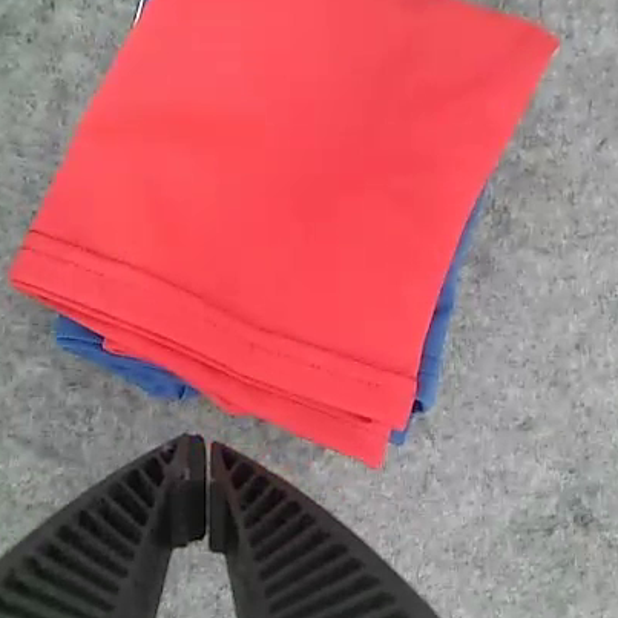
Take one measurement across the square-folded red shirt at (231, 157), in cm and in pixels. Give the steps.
True span ≈ 13.0 cm
Edges: (92, 102), (455, 247)
Span in the image = √((455 - 92)² + (247 - 102)²) = 391 px
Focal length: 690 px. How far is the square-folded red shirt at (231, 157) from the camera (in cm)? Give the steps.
Distance = focal length · true span / span in the image = 690 · 13.0 / 391 = 22.9 cm
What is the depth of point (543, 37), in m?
0.242
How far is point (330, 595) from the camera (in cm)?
9.3
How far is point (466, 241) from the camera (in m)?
0.251
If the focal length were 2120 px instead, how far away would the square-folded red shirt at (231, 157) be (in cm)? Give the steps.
Distance = focal length · true span / span in the image = 2120 · 13.0 / 391 = 70.5 cm
